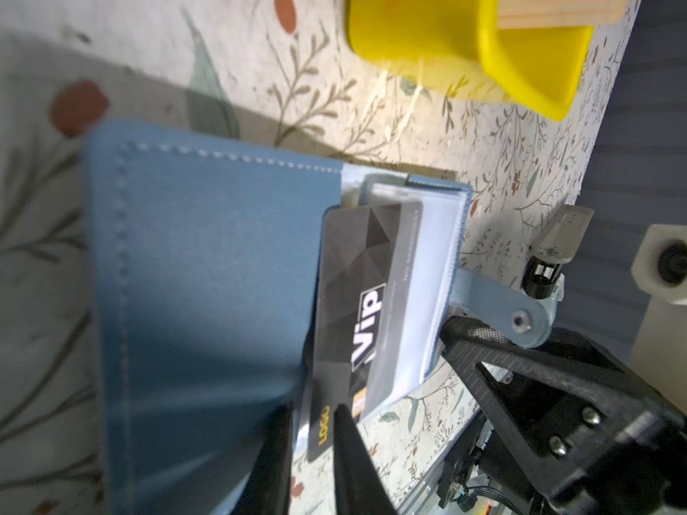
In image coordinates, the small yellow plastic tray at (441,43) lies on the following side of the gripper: right.
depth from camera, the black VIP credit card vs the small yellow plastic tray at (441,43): farther
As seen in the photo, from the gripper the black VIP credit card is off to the right.
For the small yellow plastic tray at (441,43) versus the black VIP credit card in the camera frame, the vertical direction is up.
